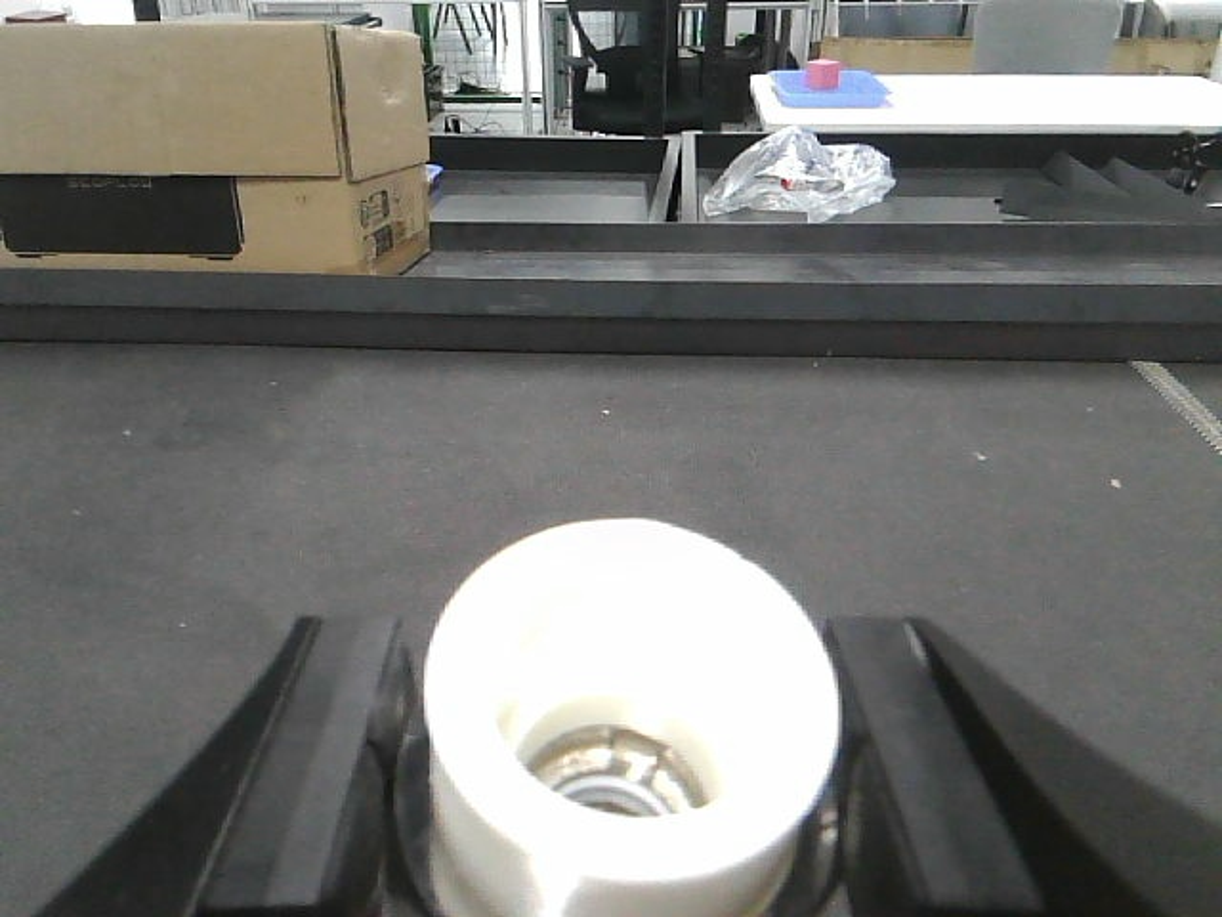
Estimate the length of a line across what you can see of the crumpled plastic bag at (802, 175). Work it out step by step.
Physical size ≈ 26.5 cm
Edges: (724, 171), (893, 180)
Apparent size = √((893 − 724)² + (180 − 171)²) = 169 px
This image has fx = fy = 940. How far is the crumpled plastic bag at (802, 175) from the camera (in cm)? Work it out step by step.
Distance from the camera = focal length × physical size ÷ apparent size = 940 × 26.5 ÷ 169 = 147.4 cm
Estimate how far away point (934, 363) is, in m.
0.881
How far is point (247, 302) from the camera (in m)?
0.899
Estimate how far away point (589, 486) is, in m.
0.716
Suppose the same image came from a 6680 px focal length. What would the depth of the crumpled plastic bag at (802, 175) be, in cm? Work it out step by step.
Distance from the camera = focal length × physical size ÷ apparent size = 6680 × 26.5 ÷ 169 = 1047.5 cm
